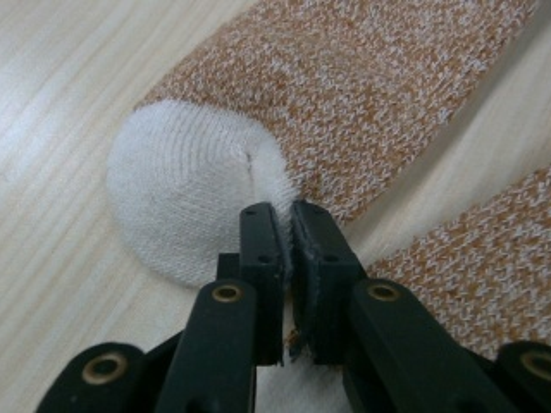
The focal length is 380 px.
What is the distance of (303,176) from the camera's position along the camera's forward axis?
118 millimetres

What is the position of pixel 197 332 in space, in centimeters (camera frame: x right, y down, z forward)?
(-1.3, 2.1, 6.1)

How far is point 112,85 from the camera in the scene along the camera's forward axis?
0.506 feet

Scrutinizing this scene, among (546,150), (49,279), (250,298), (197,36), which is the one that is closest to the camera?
(250,298)

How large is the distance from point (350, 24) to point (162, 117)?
0.256 feet

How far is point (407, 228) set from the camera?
0.354ft

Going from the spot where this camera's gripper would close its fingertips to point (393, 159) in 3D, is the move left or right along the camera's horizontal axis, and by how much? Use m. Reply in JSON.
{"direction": "right", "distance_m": 0.033}

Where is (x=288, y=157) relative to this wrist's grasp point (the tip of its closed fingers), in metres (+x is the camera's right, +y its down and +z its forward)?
(0.002, -0.023, 0.007)

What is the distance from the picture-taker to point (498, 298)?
9.2cm

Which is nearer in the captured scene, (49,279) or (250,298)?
(250,298)

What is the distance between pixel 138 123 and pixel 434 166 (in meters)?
0.099

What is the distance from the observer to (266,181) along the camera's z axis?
0.119 m

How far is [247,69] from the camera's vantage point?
5.16 inches

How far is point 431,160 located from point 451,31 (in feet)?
0.170

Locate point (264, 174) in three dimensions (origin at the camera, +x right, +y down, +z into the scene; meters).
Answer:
(-0.004, -0.010, 0.120)

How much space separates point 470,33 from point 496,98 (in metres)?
0.023

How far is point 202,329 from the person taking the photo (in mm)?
62

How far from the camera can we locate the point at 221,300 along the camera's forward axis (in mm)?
70

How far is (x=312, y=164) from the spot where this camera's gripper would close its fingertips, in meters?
0.023

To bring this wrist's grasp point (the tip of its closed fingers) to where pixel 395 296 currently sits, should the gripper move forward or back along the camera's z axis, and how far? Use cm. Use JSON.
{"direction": "back", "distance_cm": 4.2}

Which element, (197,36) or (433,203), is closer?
(433,203)

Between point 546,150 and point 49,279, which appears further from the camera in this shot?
point 49,279

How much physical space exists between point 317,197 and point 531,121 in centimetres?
7.6

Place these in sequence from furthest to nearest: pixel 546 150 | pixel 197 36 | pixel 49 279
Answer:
pixel 197 36 > pixel 49 279 > pixel 546 150

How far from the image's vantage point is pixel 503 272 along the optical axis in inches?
3.70

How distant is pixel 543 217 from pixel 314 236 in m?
0.058

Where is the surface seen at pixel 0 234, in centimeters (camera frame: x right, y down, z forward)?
(-10.5, 1.1, 13.5)
